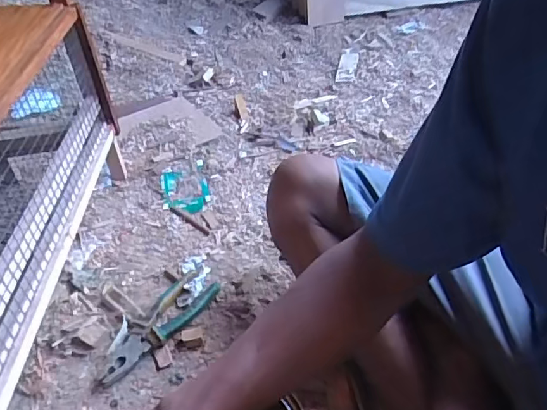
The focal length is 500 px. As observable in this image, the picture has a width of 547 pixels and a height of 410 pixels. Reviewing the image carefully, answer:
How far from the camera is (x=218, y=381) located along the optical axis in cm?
38.7

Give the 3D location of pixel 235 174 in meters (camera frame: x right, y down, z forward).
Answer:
(-0.068, -0.054, 0.905)

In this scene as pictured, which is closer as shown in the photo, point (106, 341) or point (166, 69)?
point (106, 341)

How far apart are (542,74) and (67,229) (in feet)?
1.86

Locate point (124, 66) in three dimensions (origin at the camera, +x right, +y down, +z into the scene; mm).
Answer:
(-363, -337, 1223)

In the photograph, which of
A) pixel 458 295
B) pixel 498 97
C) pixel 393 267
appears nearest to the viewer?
pixel 498 97

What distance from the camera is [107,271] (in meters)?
0.74

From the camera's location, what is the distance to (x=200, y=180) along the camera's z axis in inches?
34.94

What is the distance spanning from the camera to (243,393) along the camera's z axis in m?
0.38

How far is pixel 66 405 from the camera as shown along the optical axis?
59.0 cm

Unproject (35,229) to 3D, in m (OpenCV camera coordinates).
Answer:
(-0.277, 0.028, 0.584)

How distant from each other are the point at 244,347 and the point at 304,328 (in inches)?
1.93

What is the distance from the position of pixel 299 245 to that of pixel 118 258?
1.023 ft

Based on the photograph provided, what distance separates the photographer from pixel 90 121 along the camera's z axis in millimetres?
780

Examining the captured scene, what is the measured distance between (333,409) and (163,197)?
0.46m

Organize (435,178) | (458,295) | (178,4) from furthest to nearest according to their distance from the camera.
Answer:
(178,4) > (458,295) > (435,178)

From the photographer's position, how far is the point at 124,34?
1.32 m

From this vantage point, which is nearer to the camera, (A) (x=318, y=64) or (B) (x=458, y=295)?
(B) (x=458, y=295)

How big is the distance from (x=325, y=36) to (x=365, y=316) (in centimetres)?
107.3

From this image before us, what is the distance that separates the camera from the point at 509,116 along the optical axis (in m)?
0.30

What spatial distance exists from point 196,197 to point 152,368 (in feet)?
1.06

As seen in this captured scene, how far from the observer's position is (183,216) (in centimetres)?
83.0
